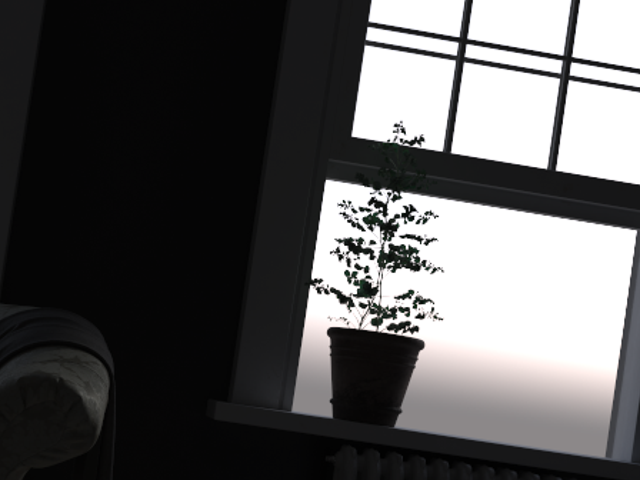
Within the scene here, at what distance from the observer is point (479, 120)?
513cm

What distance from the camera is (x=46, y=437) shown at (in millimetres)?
3150

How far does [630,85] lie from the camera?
5.26 metres

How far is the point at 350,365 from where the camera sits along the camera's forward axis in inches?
187

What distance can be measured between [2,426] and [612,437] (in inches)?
124

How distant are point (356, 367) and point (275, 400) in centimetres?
34

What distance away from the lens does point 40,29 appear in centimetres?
483

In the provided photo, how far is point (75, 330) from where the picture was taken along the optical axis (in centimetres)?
365

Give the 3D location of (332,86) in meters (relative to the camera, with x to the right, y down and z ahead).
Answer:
(0.04, -0.59, 5.00)

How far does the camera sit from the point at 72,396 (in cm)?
315

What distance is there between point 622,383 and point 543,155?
1.09 meters

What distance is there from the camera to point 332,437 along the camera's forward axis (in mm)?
4986

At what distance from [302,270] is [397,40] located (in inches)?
38.7

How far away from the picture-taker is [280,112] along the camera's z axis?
4.93 metres

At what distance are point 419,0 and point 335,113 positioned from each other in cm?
57

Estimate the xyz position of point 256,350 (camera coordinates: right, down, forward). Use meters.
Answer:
(-0.24, 0.42, 4.82)

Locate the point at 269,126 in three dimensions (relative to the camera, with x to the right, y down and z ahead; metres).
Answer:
(-0.20, -0.44, 5.02)

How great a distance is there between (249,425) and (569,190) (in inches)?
61.4

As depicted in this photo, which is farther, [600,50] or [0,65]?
[600,50]

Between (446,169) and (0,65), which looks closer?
(0,65)
